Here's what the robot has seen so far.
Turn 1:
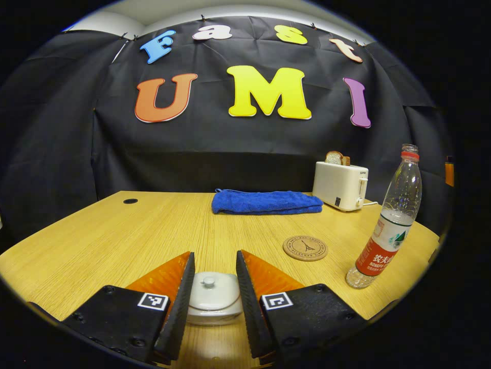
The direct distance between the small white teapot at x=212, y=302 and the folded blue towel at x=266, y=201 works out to 0.413 m.
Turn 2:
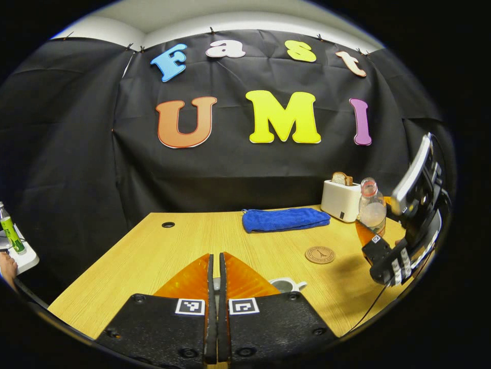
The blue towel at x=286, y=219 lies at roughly 0.581 m from the camera.
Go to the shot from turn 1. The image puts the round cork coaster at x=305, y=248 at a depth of 0.266 m.
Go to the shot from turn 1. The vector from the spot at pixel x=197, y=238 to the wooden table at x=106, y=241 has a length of 0.189 m.
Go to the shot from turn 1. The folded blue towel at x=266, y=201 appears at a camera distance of 0.479 m.
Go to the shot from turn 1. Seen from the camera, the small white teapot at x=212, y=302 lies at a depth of 0.073 m.
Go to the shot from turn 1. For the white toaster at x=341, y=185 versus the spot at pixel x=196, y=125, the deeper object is the spot at pixel x=196, y=125.
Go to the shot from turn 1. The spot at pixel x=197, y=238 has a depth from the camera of 0.294 m.
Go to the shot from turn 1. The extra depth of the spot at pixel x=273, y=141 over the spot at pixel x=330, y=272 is 0.410 m.
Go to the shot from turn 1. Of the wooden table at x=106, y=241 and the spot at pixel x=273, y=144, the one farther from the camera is the spot at pixel x=273, y=144.
